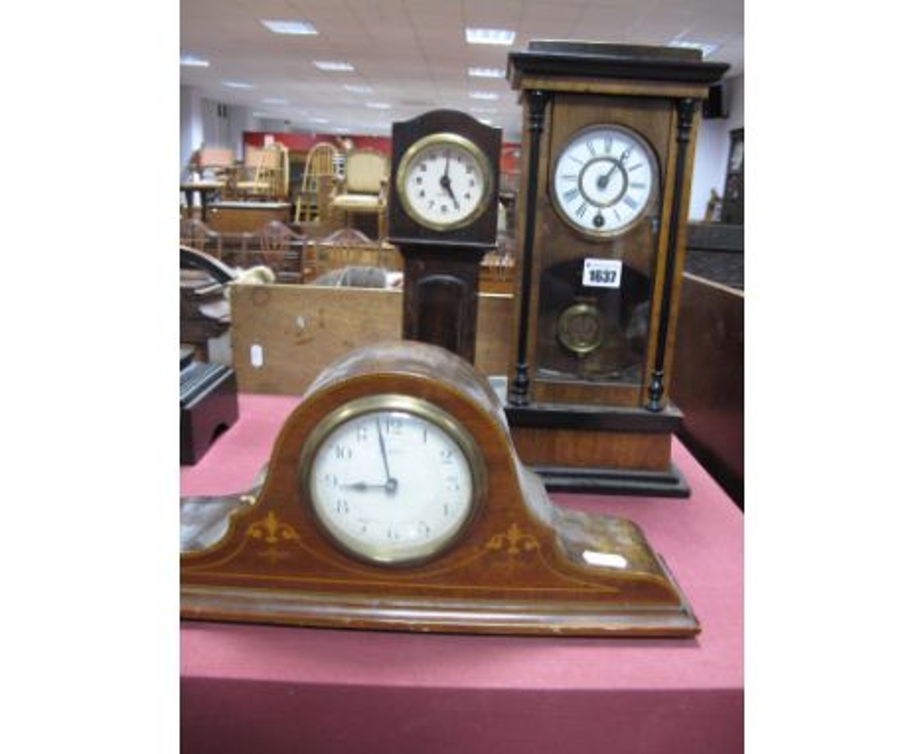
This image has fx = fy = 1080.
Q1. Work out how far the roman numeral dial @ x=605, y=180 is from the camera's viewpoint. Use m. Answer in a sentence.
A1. Along the camera's viewing axis, the roman numeral dial @ x=605, y=180 is 0.827 meters out.

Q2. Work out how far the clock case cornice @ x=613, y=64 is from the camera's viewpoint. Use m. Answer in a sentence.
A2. Along the camera's viewing axis, the clock case cornice @ x=613, y=64 is 0.788 meters out.

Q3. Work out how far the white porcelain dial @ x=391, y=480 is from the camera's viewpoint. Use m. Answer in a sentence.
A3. Along the camera's viewing axis, the white porcelain dial @ x=391, y=480 is 0.631 meters out.

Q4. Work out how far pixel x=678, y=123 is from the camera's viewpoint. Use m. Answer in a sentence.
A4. Along the camera's viewing axis, pixel x=678, y=123 is 0.806 meters out.

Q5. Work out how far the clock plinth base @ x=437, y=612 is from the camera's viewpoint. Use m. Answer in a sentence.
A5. Along the camera's viewing axis, the clock plinth base @ x=437, y=612 is 0.650 meters out.

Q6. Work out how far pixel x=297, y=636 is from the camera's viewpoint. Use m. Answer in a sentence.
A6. Along the camera's viewing axis, pixel x=297, y=636 is 0.647 meters out.

